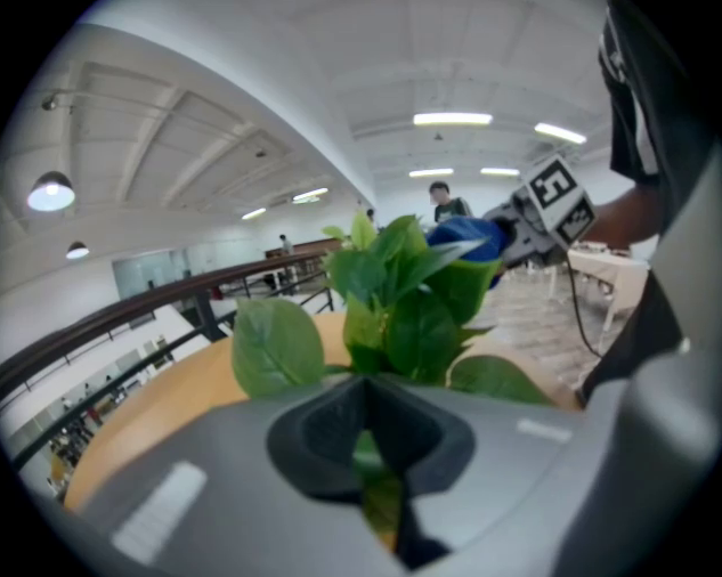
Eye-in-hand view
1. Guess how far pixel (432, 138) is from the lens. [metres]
2.737 metres
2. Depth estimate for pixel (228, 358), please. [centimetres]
41.5 centimetres
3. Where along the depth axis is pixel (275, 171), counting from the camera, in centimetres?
320.7 centimetres
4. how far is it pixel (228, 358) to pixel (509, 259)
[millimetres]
675 millimetres
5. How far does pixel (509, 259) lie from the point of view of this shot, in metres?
0.183 metres
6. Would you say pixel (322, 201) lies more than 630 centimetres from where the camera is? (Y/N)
N
